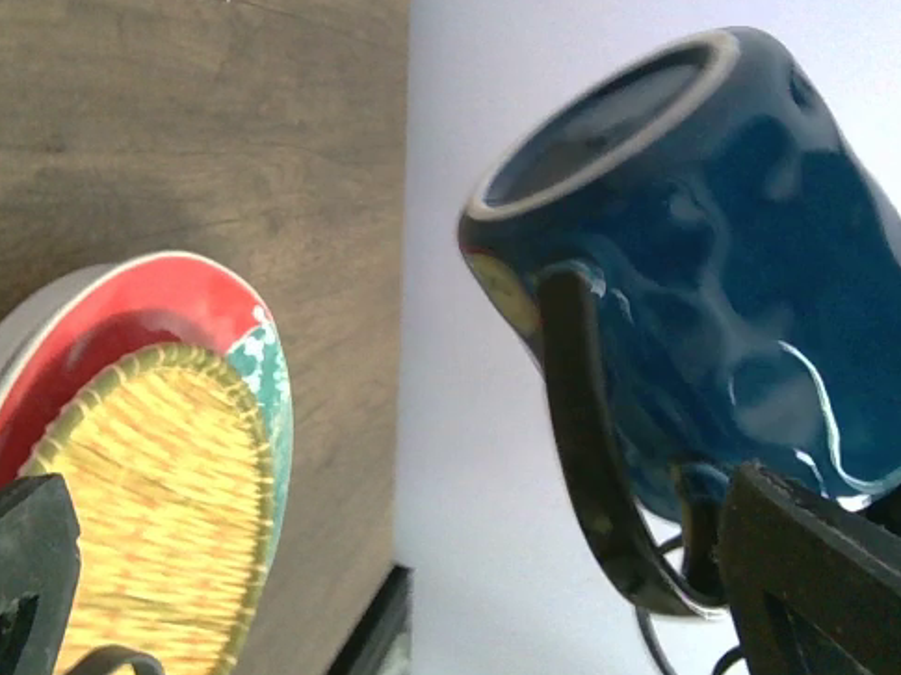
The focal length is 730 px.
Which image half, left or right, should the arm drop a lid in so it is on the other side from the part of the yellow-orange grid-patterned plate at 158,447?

Right

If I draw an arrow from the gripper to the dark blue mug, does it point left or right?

Right

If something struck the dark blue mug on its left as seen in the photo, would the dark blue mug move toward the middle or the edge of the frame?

The edge

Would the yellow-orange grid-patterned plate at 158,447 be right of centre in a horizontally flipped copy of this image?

Yes

